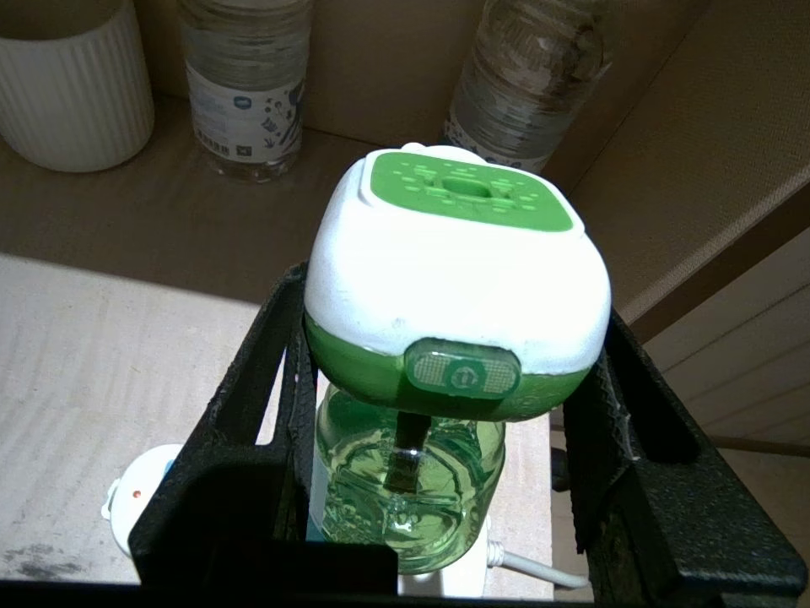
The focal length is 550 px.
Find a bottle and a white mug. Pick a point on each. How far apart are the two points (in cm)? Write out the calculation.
Bottle: at (242, 35), depth ≈ 26.4 cm
White mug: at (51, 64), depth ≈ 27.0 cm
Difference in the image plane ≈ 9.8 cm
Depth difference = 27.0 - 26.4 = 0.6 cm
Straight-line distance = √(difference in the image plane² + depth difference²) = √(9.8² + 0.6²) = 9.8 cm
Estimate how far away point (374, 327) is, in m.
0.07
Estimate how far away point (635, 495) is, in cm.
6.8
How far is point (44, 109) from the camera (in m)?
0.29
